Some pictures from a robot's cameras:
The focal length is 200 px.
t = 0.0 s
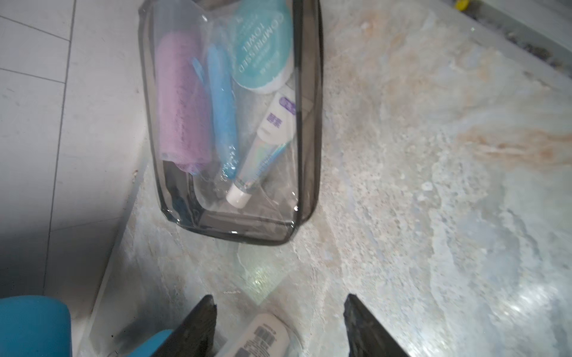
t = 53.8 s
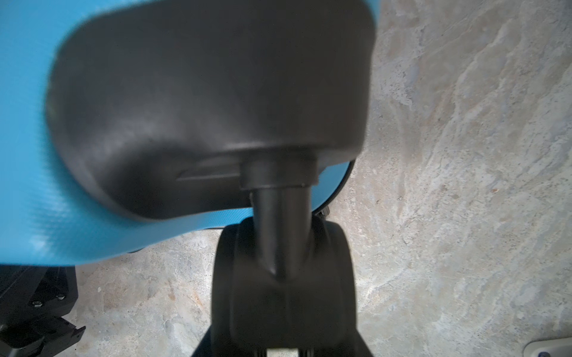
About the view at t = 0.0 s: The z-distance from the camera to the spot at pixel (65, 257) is thirty-three centimetres.
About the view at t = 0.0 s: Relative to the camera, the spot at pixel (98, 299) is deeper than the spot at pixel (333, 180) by twenty-seven centimetres.
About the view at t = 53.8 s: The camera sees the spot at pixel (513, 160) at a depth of twenty centimetres.
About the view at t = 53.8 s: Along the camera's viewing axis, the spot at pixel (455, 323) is twenty-one centimetres out.
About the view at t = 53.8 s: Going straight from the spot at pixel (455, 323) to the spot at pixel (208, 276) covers twenty-nine centimetres.
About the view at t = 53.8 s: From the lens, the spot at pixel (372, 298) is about twenty-three centimetres away.
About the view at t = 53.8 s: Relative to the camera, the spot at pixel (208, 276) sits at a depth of twenty-eight centimetres.
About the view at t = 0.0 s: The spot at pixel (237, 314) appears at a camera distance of twenty-four centimetres.
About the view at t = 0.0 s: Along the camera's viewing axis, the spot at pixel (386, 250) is fifteen centimetres out.
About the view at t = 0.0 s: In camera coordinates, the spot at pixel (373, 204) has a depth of fifteen centimetres.
